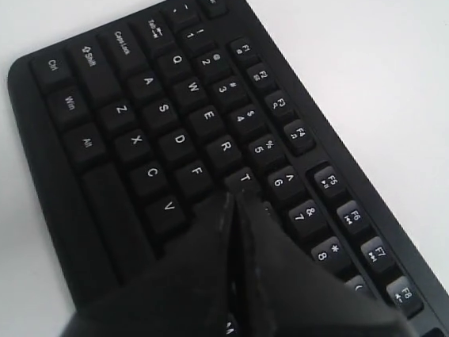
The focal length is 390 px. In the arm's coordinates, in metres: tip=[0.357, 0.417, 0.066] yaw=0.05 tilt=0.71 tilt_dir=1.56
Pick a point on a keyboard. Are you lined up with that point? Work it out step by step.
Keyboard: pixel (170, 105)
Going straight down, the gripper lands at: (222, 251)
Error right in the image: about -0.027 m
Error up in the image: about 0.071 m
Image right, in the arm's axes = (cos(yaw), sin(yaw)) = (cos(0.05), sin(0.05)) = (0.999, 0.050)
Image up, in the arm's axes = (-sin(yaw), cos(yaw)) = (-0.050, 0.999)
Move = error right * image right + error up * image up = -0.027 * (0.999, 0.050) + 0.071 * (-0.050, 0.999) = (-0.031, 0.070) m
New position = tip + move = (0.357, 0.417) + (-0.031, 0.070) = (0.326, 0.487) m
Length of the move = sqrt((-0.031)^2 + 0.070^2) = 0.077 m
Lined up (within 0.02 m)? 0.077 >= 0.02, so no
